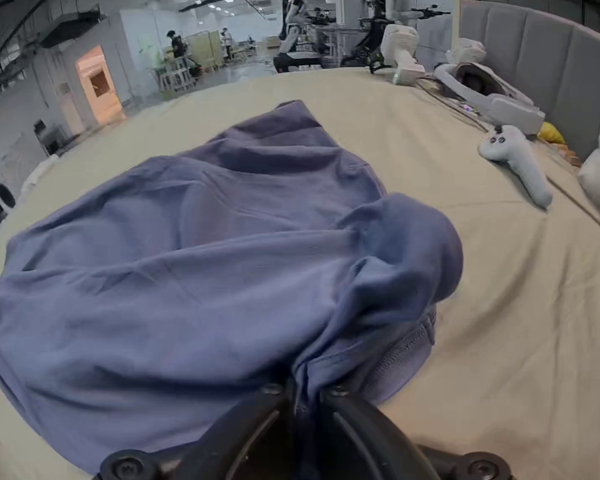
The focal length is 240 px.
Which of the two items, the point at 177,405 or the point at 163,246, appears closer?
the point at 177,405

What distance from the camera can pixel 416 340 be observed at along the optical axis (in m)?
0.099

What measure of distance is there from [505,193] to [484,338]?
170 millimetres

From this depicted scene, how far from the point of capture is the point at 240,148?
0.196 m

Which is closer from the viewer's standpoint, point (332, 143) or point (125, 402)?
point (125, 402)

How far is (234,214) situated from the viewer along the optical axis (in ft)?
0.554

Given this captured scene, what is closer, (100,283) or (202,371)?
(202,371)

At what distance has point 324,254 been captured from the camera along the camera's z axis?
0.129 metres

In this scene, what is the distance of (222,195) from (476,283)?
7.42 inches

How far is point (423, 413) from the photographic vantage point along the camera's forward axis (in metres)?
0.080

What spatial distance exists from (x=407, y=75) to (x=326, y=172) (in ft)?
1.717

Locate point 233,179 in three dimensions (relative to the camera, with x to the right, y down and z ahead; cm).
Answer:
(-5.4, -5.1, 18.9)

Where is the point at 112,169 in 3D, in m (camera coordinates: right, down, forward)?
(-0.317, -0.130, 0.316)

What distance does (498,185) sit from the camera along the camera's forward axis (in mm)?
190

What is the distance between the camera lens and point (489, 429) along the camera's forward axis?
0.212 ft

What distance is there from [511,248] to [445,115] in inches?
12.01

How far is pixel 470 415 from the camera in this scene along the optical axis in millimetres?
73

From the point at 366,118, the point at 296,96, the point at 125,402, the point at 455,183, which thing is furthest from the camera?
the point at 296,96

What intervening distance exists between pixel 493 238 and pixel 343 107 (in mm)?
300

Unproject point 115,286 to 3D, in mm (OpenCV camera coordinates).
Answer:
(-132, 28, 135)

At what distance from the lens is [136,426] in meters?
0.080

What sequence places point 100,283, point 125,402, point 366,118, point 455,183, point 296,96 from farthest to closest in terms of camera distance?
point 296,96 → point 366,118 → point 455,183 → point 100,283 → point 125,402

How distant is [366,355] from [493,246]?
136 millimetres
